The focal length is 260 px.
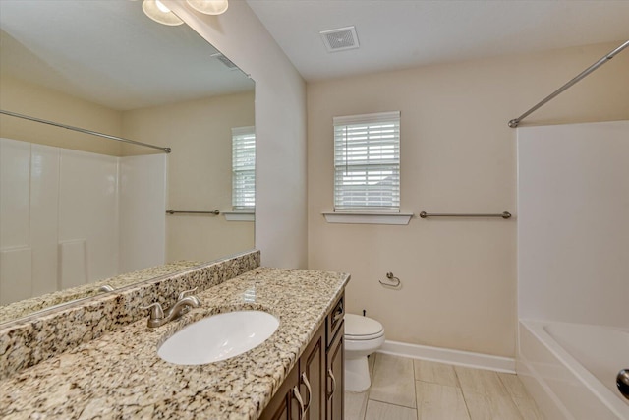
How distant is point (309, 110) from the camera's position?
244 cm

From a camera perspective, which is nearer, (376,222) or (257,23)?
(257,23)

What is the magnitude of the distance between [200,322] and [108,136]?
0.68 m

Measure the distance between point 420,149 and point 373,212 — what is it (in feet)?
2.11

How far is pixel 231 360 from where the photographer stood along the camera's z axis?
0.63m

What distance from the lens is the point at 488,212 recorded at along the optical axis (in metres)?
2.02

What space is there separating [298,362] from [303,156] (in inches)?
71.7

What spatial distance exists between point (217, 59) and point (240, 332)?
124 centimetres

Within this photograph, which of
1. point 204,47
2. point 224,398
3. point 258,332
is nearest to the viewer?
point 224,398

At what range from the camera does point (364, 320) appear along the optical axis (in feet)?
6.59

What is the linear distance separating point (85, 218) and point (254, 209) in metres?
0.82

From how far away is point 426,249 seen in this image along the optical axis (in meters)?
2.17

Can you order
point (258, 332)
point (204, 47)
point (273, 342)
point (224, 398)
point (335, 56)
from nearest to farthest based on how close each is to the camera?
point (224, 398) → point (273, 342) → point (258, 332) → point (204, 47) → point (335, 56)

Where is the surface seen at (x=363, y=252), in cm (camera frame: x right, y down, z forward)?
(43, 37, 232)

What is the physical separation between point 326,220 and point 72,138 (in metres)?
1.87

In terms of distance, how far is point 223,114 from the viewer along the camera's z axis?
4.43 ft

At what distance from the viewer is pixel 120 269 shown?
883 millimetres

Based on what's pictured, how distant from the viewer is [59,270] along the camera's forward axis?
74 centimetres

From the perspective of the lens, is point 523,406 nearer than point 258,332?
No

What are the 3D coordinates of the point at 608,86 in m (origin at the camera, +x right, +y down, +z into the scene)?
(2.04, -0.86, 1.83)

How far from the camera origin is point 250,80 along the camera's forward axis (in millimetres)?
1508

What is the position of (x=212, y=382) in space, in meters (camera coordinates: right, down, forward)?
(-0.21, 0.36, 0.55)

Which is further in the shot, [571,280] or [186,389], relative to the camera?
[571,280]
